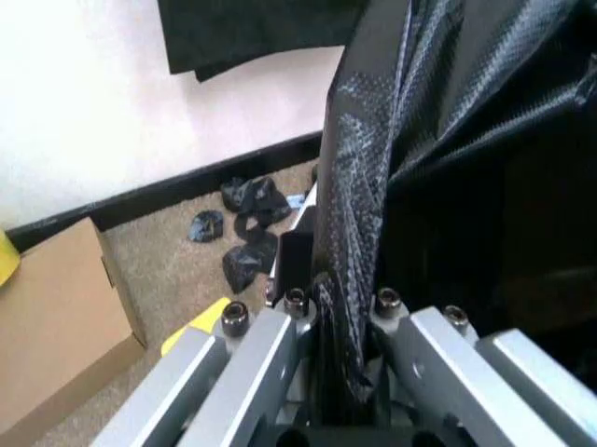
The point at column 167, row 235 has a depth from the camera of 21.6 in.
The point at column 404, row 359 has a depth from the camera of 3.3 in.
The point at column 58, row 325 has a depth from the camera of 16.0 in.
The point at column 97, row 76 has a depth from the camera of 15.5 in.
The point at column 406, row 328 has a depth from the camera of 3.2 in.
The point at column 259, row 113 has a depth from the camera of 21.2 in.
